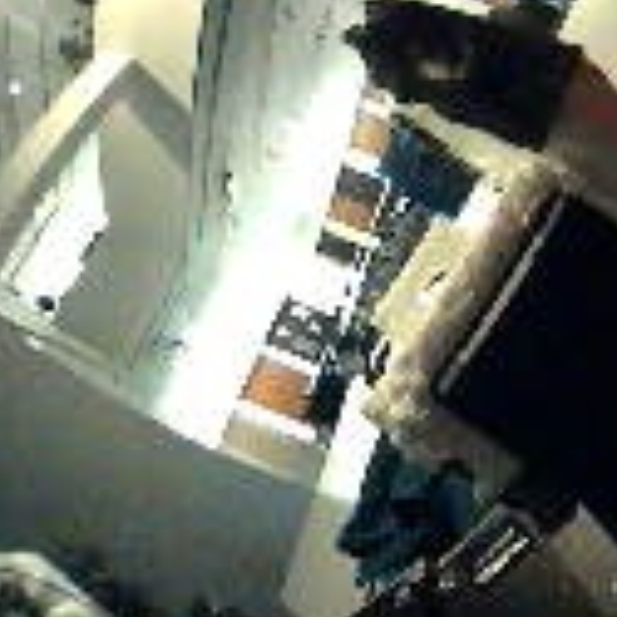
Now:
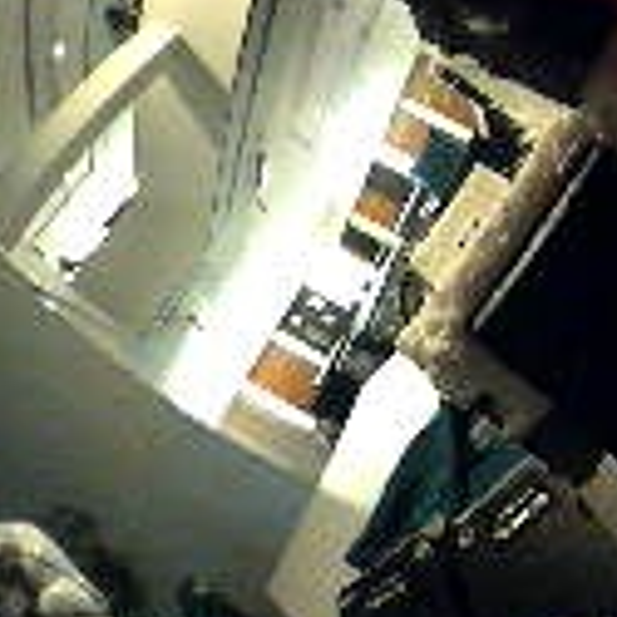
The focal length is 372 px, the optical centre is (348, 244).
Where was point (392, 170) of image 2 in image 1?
[360, 172]
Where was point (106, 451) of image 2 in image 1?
[104, 482]
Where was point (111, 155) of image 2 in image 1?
[78, 187]
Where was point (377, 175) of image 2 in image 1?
[346, 178]
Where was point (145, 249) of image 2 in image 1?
[123, 278]
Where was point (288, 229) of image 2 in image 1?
[264, 243]
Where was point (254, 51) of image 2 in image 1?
[211, 64]
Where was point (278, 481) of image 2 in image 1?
[280, 492]
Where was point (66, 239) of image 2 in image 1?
[42, 276]
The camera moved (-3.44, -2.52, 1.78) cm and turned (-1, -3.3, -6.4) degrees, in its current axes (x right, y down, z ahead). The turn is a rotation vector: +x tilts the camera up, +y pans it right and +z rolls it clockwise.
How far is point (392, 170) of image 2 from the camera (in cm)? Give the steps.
Same point in image 1: (360, 172)
Lens distortion: small
Without the rotation = (360, 172) rotated by (1, 3.3, 6.4) degrees = (390, 168)
Shift in x = 390 - 392 = -2 px, too small to triangulate
Depth by eye: about 645.0 cm
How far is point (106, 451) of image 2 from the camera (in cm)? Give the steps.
Same point in image 1: (104, 482)
Lens distortion: too large to triangulate
Depth by eye: about 171.8 cm
